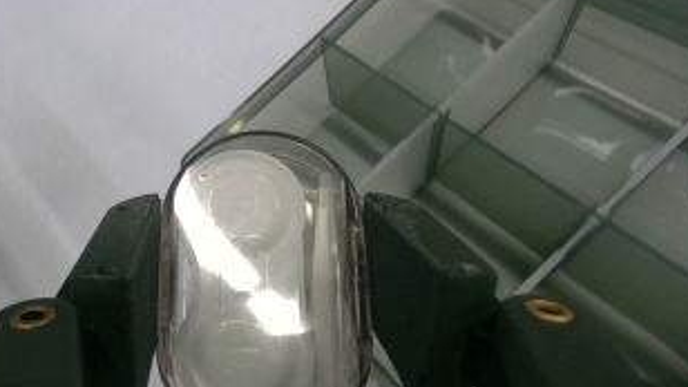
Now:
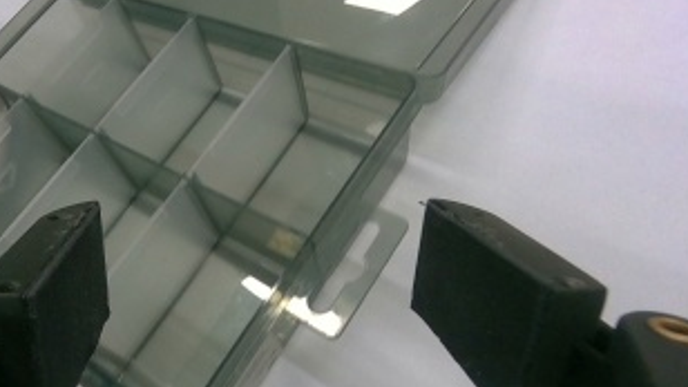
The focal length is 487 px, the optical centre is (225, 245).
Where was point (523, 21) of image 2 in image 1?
out of view
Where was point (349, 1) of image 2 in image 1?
out of view
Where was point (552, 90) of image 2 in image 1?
out of view
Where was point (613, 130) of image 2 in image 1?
out of view
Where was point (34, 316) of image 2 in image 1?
on the gripper
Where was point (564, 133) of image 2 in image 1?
out of view
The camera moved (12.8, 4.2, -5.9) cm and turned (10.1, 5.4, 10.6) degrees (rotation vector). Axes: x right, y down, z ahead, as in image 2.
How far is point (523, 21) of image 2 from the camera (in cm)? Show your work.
In image 1: out of view, so can't triangulate
Depth ≈ 20.1 cm
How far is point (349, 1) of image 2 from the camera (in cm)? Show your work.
In image 1: out of view, so can't triangulate
Depth ≈ 23.5 cm
